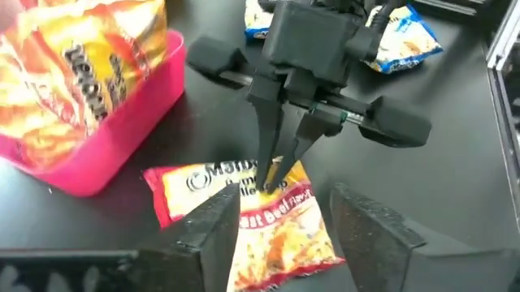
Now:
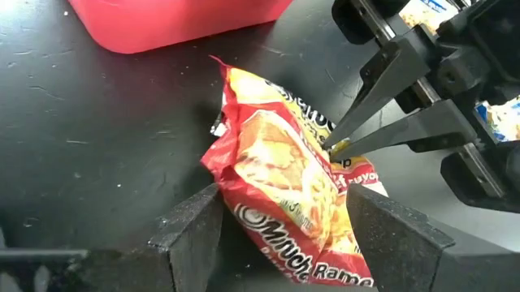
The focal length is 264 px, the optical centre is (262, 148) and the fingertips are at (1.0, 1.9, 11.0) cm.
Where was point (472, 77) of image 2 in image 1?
[309, 86]
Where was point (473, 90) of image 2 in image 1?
[322, 88]
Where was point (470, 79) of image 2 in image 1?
[310, 88]
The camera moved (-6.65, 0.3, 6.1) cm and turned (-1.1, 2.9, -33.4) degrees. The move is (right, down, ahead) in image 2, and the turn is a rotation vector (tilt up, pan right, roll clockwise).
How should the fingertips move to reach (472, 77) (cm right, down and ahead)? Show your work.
Match in image 1: (309, 86)
Lens distortion: small
Without the rotation = (309, 86) rotated by (1.1, -2.9, 33.4) degrees = (324, 114)
Disparity in x = 324 - 472 = -148 px
Pixels from centre = 324 - 262 = 62 px
Depth = (focal length * move right - pixels from centre * move ahead) / disparity = (264 * (-6.65) - 62 * 6.1) / (-148) = (-1755.6 - 378.2) / (-148) = -2133.8 / (-148) = 14.4 cm
Right of the camera ≈ 11.6 cm
Down from the camera ≈ -4.0 cm
Offset = (right, down, depth) - fingertips = (11.6, -4.0, 14.4) - (1.0, 1.9, 11.0) = (10.6, -5.9, 3.4) cm
Between the fingers? no
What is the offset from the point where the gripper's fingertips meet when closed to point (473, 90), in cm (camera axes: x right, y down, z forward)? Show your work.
Match in image 1: (322, 88)
Lens distortion: small
Without the rotation = (322, 88) rotated by (1.1, -2.9, 33.4) degrees = (333, 123)
Disparity in x = 333 - 473 = -140 px
Pixels from centre = 333 - 262 = 71 px
Depth = (focal length * move right - pixels from centre * move ahead) / disparity = (264 * (-6.65) - 71 * 6.1) / (-140) = (-1755.6 - 433.1) / (-140) = -2188.7 / (-140) = 15.6 cm
Right of the camera ≈ 12.6 cm
Down from the camera ≈ -3.5 cm
Offset = (right, down, depth) - fingertips = (12.6, -3.5, 15.6) - (1.0, 1.9, 11.0) = (11.6, -5.4, 4.6) cm
Between the fingers? no
